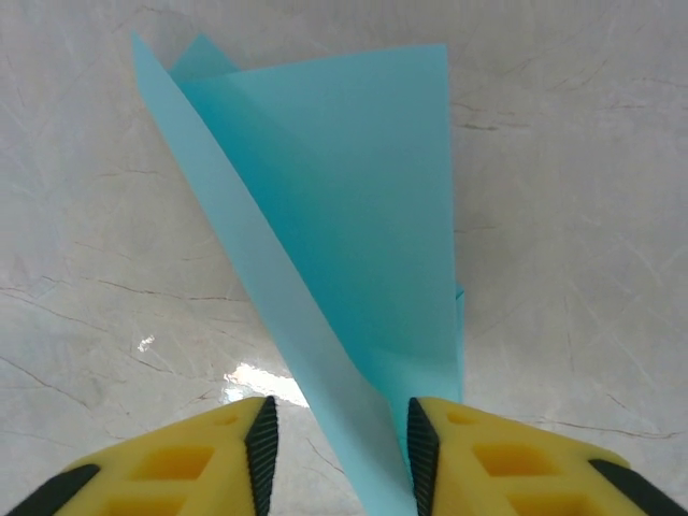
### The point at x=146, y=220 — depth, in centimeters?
That's 11.9 cm.

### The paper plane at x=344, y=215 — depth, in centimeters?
That's 11.4 cm.

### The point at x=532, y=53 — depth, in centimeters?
That's 10.3 cm.

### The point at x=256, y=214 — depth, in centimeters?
That's 11.5 cm.

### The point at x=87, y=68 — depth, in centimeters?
That's 11.2 cm.

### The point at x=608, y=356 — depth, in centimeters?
That's 11.6 cm.

